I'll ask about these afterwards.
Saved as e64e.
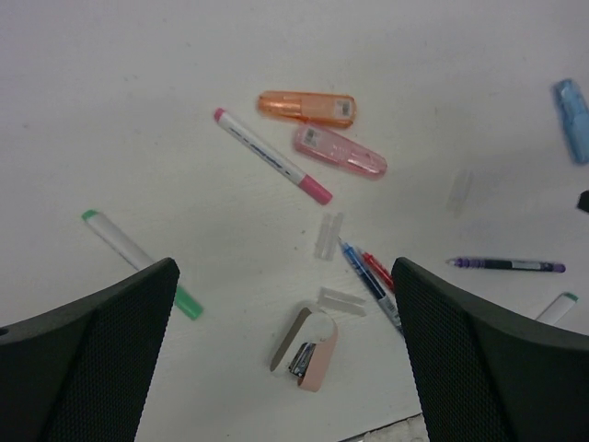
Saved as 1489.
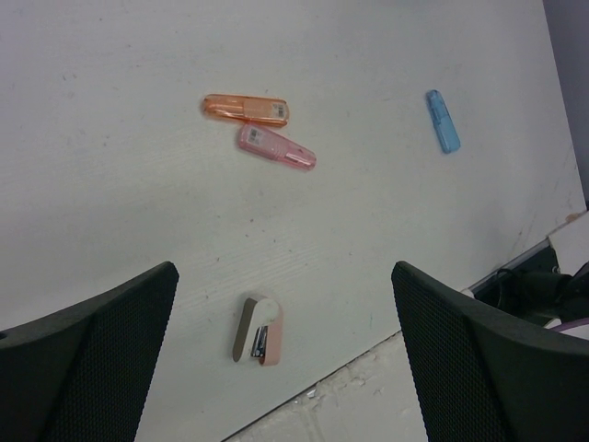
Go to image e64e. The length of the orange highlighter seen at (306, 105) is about nine centimetres.
